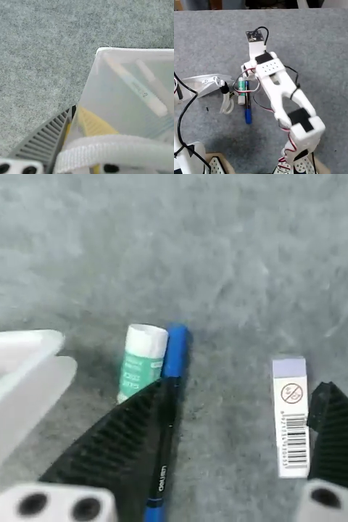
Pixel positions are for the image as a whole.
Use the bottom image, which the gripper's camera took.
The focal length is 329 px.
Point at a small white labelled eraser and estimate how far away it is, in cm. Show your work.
Pixel: (290, 413)
Opposite edges: (288, 357), (294, 478)
Size in the image = √((294 - 288)² + (478 - 357)²) = 121 px
True size ≈ 5.8 cm
Distance = focal length × true size / size in the image = 329 × 5.8 / 121 = 15.8 cm
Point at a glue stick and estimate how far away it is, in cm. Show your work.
Pixel: (141, 360)
Opposite edges: (122, 362), (161, 368)
Size in the image = √((161 - 122)² + (368 - 362)²) = 39 px
True size ≈ 1.9 cm
Distance = focal length × true size / size in the image = 329 × 1.9 / 39 = 16.0 cm
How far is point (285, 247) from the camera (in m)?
0.15
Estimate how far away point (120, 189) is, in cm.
16.0
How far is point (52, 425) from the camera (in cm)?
18.5
